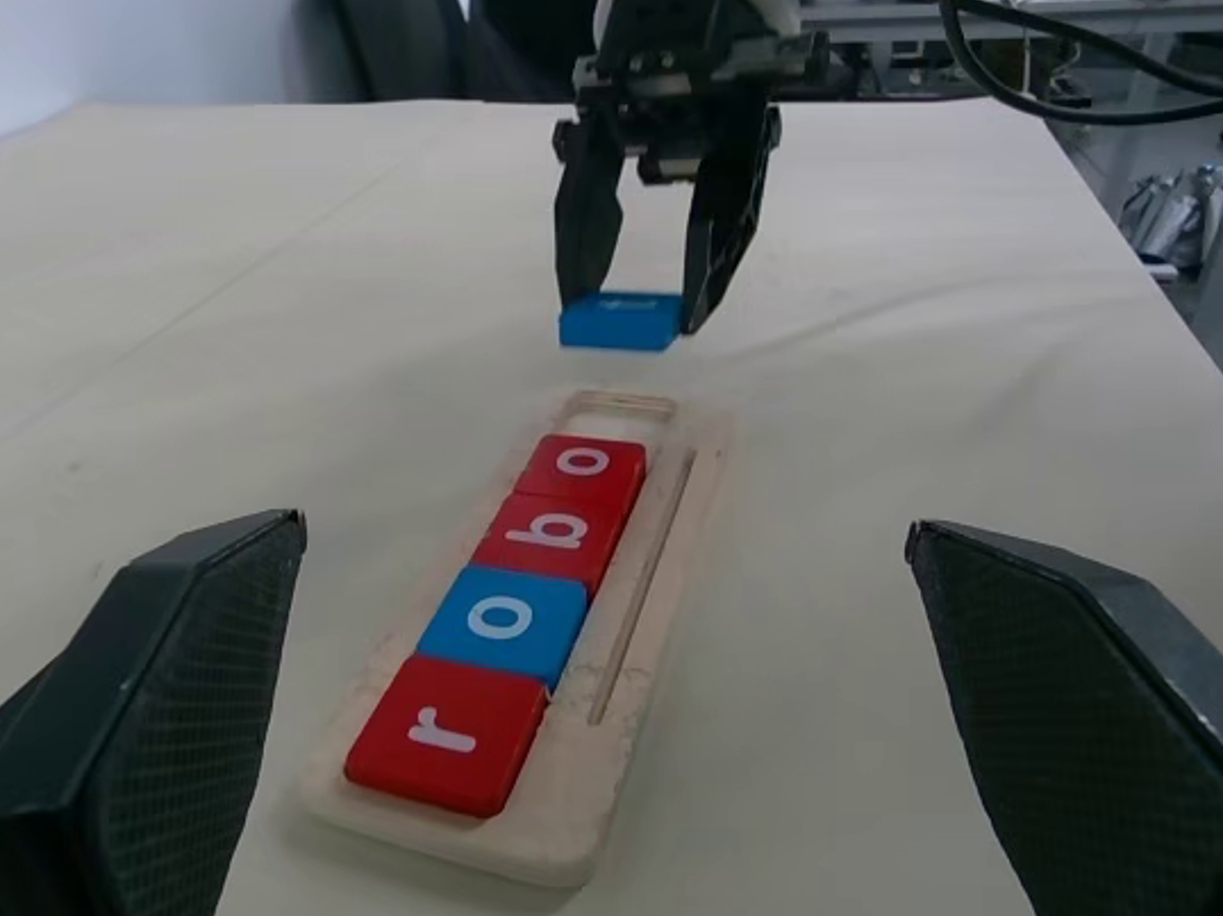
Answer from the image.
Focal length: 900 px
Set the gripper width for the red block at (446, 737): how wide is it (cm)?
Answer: 3.2 cm
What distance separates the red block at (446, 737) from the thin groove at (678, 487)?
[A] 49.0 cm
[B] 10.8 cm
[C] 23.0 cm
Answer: B
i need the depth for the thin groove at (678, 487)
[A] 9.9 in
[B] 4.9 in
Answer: A
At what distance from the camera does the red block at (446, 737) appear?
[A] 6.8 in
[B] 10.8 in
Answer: A
